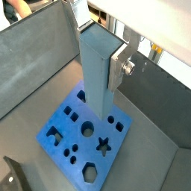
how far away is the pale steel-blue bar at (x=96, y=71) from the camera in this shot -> 12.4 cm.
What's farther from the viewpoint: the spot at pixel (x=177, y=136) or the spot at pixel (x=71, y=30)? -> The spot at pixel (x=71, y=30).
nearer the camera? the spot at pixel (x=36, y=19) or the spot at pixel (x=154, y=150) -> The spot at pixel (x=154, y=150).
